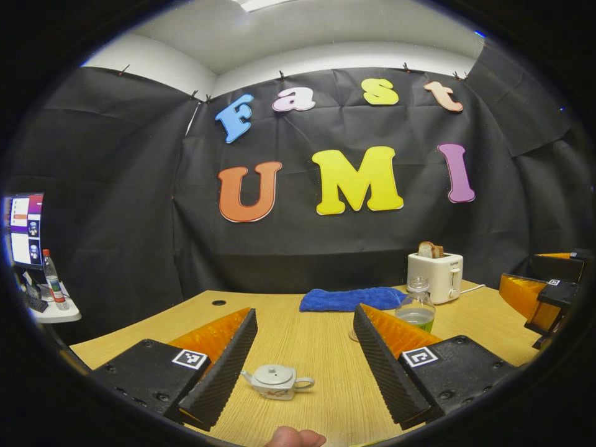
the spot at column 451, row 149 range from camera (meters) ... 0.613
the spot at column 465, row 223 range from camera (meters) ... 0.594
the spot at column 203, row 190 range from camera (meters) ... 0.903
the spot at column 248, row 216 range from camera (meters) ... 0.833
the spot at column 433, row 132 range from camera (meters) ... 0.654
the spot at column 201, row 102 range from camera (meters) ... 1.003
